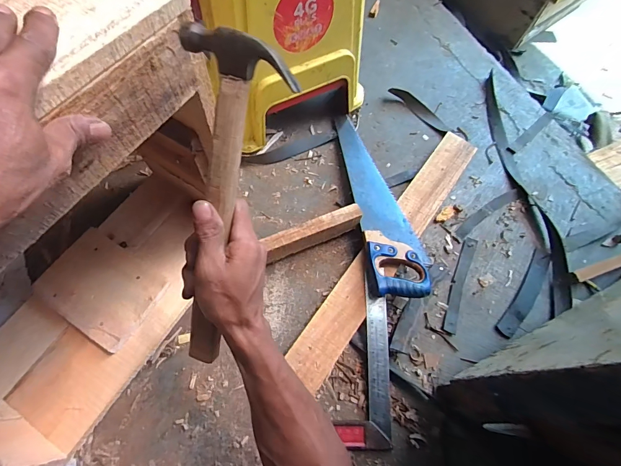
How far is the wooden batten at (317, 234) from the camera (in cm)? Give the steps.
Edges: (267, 251), (361, 213)
True size ≈ 20.1 cm
Apparent size = √((361 − 267)² + (251 − 213)²) = 101 px
Focal length ≈ 350 px
Distance from the camera = focal length × true size / apparent size = 350 × 20.1 / 101 = 69.7 cm
